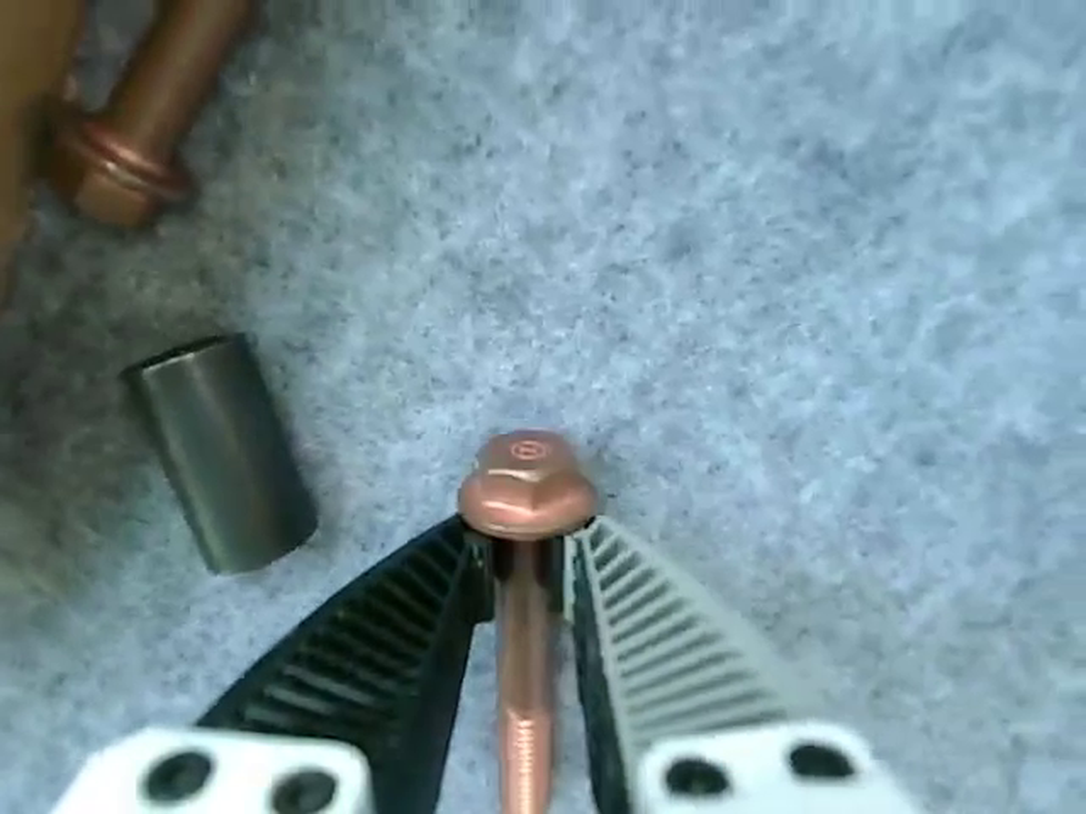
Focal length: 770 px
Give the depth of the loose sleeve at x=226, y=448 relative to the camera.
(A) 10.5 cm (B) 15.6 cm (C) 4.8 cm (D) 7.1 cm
(A)
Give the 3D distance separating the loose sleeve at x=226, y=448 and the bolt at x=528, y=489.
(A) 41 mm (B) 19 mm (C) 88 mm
(A)
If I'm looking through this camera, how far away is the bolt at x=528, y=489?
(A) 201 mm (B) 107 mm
(B)
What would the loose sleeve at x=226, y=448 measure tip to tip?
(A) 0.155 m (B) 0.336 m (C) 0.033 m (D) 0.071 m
(C)
